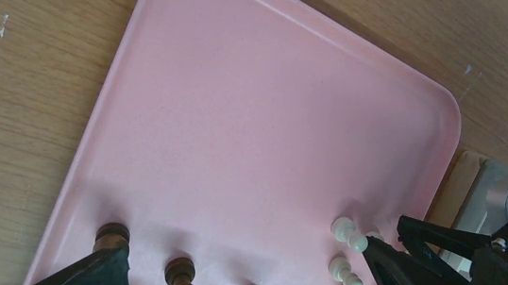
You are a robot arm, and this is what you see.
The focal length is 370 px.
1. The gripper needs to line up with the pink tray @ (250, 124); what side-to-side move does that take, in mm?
left 28
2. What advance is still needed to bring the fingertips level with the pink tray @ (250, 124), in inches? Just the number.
5.0
